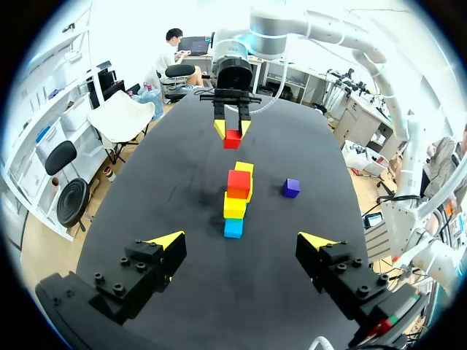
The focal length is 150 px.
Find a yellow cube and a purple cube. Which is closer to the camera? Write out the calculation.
Yellow cube: pixel (234, 205), depth ≈ 21.6 cm
Purple cube: pixel (290, 189), depth ≈ 32.3 cm
Comparison: 21.6 < 32.3
Closer to the camera: yellow cube
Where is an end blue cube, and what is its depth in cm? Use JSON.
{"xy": [234, 225], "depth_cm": 25.7}
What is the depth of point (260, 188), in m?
0.351
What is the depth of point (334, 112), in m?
2.300
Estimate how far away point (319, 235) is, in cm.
29.1
